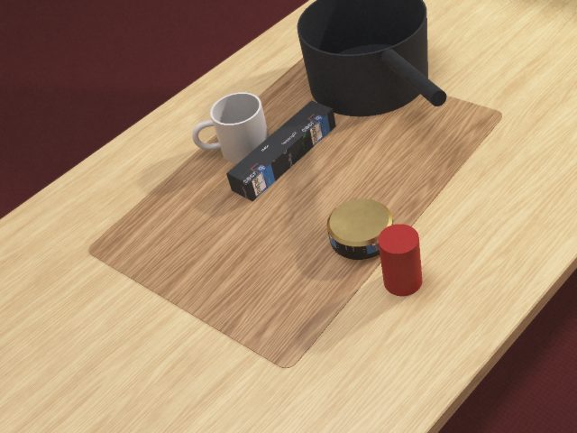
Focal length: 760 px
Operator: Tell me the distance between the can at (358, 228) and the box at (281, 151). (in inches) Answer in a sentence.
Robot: The direct distance between the can at (358, 228) and the box at (281, 151) works out to 7.8 inches.
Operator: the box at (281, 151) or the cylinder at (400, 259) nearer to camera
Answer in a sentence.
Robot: Depth-wise, of the box at (281, 151) and the cylinder at (400, 259), the nearer is the cylinder.
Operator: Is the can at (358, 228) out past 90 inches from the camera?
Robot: No
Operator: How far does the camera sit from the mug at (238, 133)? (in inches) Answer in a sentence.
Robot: In this image, the depth of the mug at (238, 133) is roughly 43.8 inches.
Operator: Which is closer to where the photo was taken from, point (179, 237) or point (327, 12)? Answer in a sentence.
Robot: Out of point (179, 237) and point (327, 12), closest to the camera is point (179, 237).
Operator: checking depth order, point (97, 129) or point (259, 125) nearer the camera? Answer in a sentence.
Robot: Out of point (97, 129) and point (259, 125), closest to the camera is point (259, 125).
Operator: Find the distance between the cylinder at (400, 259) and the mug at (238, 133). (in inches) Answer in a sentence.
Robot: The distance of the cylinder at (400, 259) from the mug at (238, 133) is about 13.9 inches.
